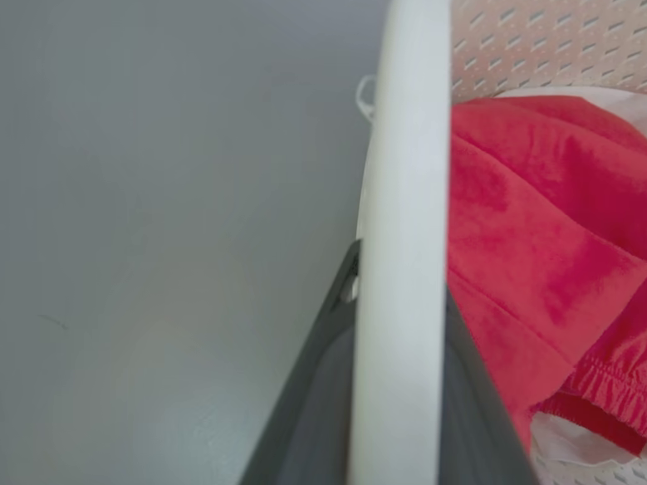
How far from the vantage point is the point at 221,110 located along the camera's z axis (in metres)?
0.24

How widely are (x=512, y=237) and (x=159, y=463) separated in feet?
0.73

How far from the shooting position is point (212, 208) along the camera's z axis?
23.6cm

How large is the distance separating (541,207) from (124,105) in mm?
221

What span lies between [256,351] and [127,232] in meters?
0.10

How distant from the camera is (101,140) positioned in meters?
0.23

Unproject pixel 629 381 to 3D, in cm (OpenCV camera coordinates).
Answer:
(11.3, 5.2, 13.7)

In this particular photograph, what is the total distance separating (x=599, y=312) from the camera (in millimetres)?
132

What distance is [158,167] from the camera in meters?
0.23

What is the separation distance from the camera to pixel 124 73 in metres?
0.23

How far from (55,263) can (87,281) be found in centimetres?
1.9

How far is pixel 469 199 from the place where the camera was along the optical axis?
138mm

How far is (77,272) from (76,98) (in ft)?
0.31

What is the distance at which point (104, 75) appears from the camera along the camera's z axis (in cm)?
23.4

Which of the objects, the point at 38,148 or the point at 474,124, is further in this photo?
the point at 38,148

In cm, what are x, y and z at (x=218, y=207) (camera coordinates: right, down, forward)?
(-5.9, -2.0, 23.7)

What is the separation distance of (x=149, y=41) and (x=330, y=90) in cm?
10.4

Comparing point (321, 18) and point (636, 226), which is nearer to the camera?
point (636, 226)

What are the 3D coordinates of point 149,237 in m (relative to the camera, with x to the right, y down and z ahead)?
(-0.094, -0.003, 0.234)

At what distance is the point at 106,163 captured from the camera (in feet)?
0.77
